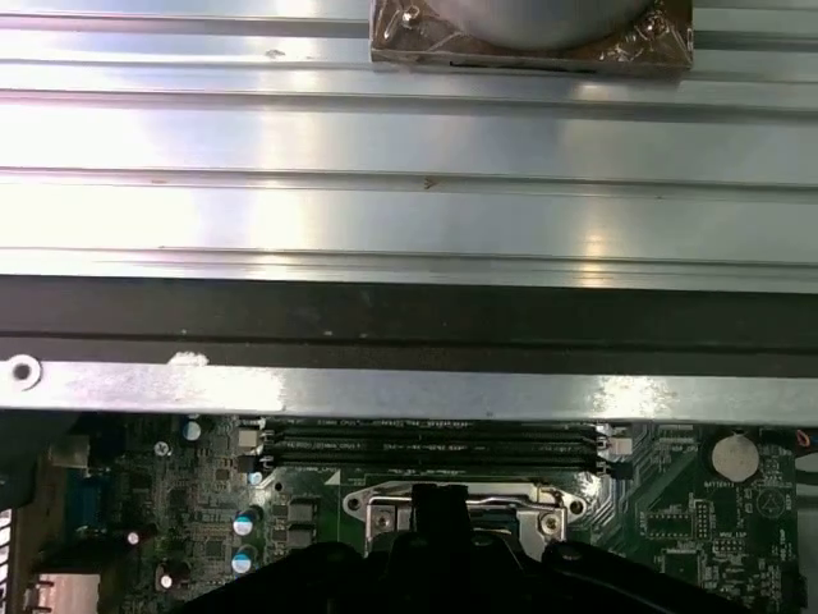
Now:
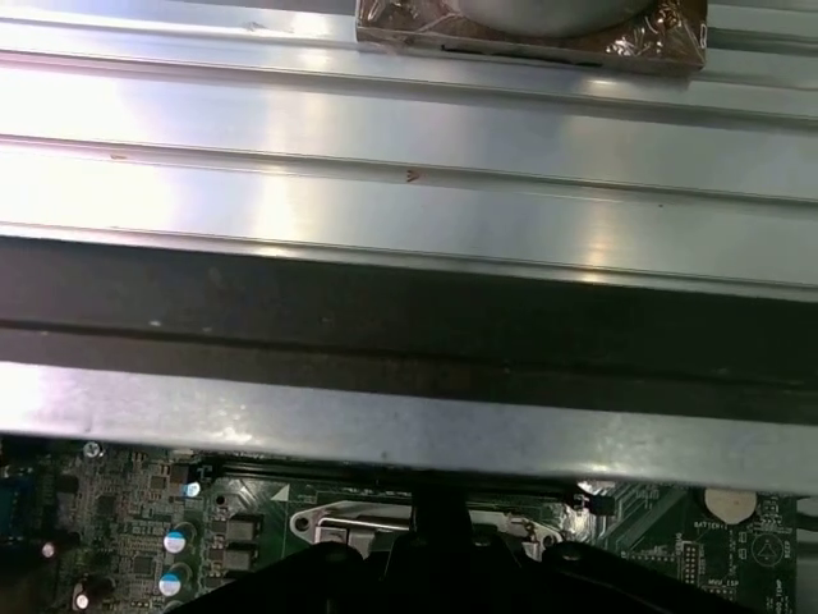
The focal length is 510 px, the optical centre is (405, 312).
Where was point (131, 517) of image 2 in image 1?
[200, 507]
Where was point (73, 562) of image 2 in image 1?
[152, 549]
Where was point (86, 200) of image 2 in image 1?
[133, 223]
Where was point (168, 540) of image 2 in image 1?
[237, 524]
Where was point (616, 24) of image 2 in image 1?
[609, 34]
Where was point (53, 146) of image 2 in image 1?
[99, 175]
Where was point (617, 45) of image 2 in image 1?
[612, 52]
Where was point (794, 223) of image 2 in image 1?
[782, 206]
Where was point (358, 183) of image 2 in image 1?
[380, 193]
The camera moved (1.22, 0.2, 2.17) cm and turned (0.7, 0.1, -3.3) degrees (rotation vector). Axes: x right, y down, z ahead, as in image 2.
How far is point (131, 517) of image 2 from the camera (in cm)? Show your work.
Match in image 1: (200, 507)
Lens distortion: small
Without the rotation = (200, 507) rotated by (-0.7, -0.1, 3.3) degrees = (187, 502)
Parallax in x = 187 - 131 = 56 px
Pixels from centre = 187 - 405 = -218 px
Depth = (focal length * move right - pixels from centre * move ahead) / parallax = (510 * 1.22 - (-218) * 2.17) / 56 = (622.2 - (-473.06)) / 56 = 1095.26 / 56 = 19.6 cm
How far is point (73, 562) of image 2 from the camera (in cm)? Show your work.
Match in image 1: (152, 549)
Lens distortion: small
Without the rotation = (152, 549) rotated by (-0.7, -0.1, 3.3) degrees = (136, 542)
Parallax in x = 136 - 73 = 63 px
Pixels from centre = 136 - 405 = -269 px
Depth = (focal length * move right - pixels from centre * move ahead) / parallax = (510 * 1.22 - (-269) * 2.17) / 63 = (622.2 - (-583.73)) / 63 = 1205.93 / 63 = 19.1 cm
